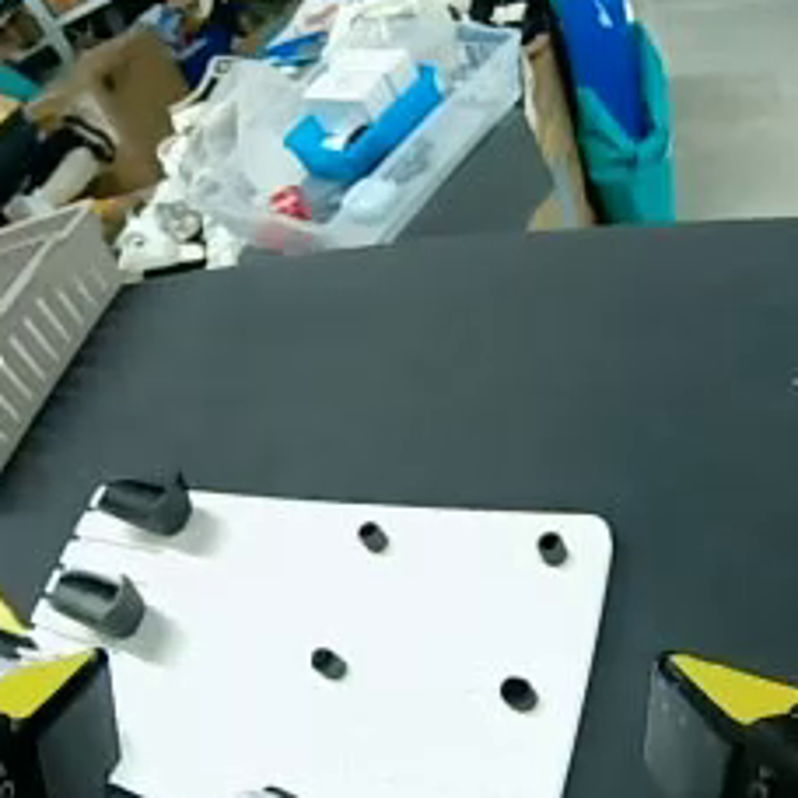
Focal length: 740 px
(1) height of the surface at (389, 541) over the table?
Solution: Roughly 0.6 inches.
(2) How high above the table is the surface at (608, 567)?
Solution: Roughly 0.0 inches.
